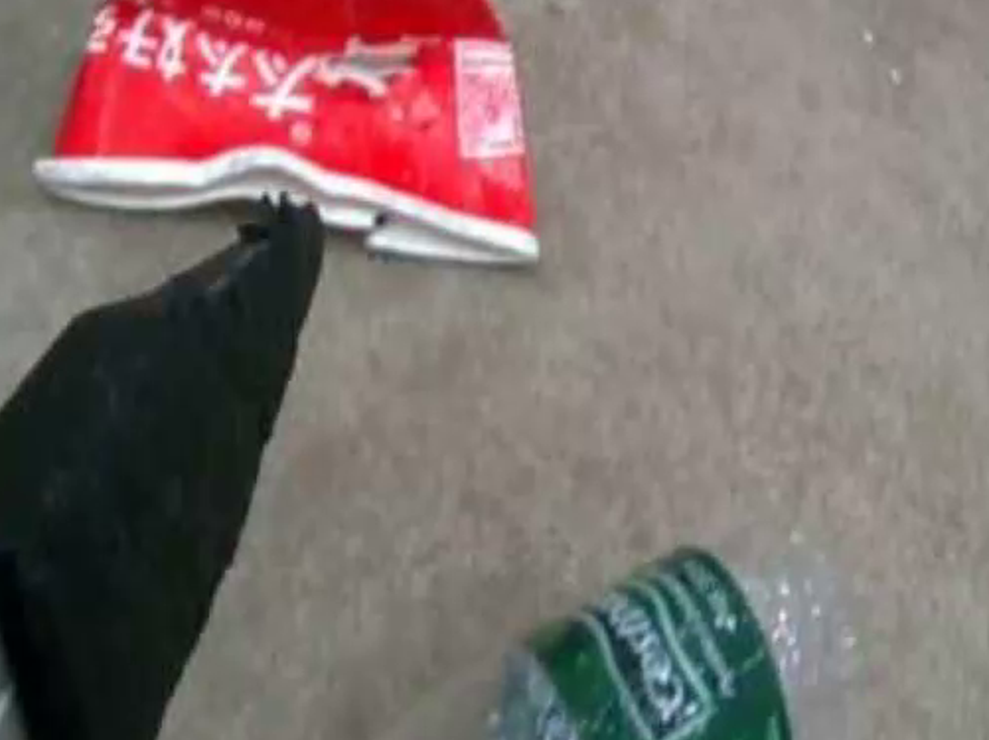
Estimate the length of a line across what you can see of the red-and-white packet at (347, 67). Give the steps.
Actual size ≈ 14.8 cm
Edges: (91, 25), (518, 96)
Apparent size = sqrt((518 - 91)^2 + (96 - 25)^2) = 433 px
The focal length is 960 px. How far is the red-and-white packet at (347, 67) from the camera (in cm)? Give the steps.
Distance = focal length * actual size / apparent size = 960 * 14.8 / 433 = 32.8 cm
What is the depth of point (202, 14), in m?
0.336
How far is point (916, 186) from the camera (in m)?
0.508
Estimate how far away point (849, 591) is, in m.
0.341
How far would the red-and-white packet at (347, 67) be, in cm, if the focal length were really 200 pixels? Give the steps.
Distance = focal length * actual size / apparent size = 200 * 14.8 / 433 = 6.8 cm
